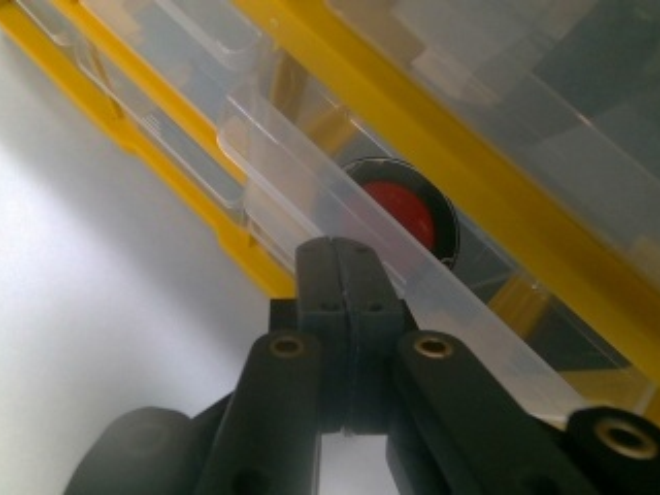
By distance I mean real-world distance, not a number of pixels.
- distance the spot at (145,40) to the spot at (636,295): 192 mm
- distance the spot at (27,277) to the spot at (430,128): 272 mm
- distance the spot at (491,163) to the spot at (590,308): 37 mm
